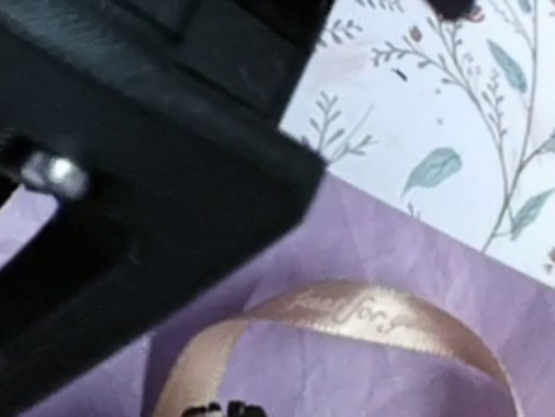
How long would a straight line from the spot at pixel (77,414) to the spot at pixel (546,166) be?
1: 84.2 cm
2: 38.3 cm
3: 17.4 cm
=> 3: 17.4 cm
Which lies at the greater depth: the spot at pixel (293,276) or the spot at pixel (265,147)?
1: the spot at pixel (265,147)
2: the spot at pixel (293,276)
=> 2: the spot at pixel (293,276)
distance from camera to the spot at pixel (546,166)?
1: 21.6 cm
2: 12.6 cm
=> 1: 21.6 cm
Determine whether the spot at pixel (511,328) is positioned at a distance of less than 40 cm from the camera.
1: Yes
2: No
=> 1: Yes
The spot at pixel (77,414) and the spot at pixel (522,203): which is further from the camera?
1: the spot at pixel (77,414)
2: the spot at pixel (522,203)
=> 2: the spot at pixel (522,203)
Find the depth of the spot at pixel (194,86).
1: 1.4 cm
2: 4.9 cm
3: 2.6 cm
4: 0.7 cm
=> 2: 4.9 cm
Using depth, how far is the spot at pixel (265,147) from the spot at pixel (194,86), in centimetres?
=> 0.9 cm
